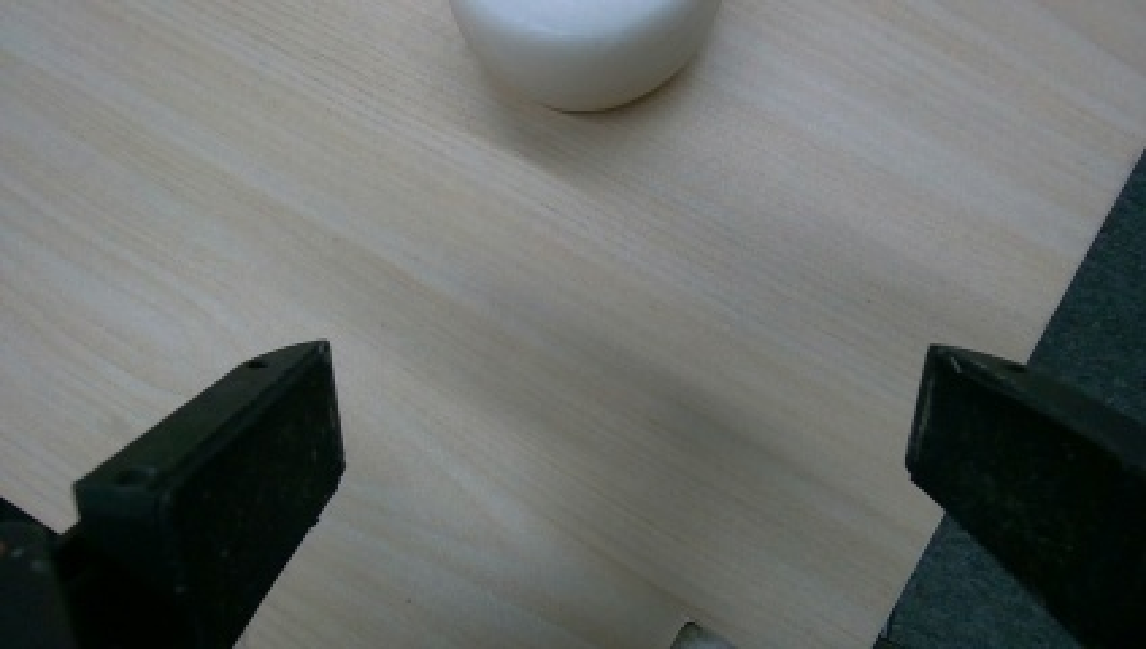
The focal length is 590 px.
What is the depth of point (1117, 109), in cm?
14.2
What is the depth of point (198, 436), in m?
0.064
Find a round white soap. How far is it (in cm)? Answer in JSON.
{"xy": [582, 52], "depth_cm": 12.3}
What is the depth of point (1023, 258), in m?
0.142
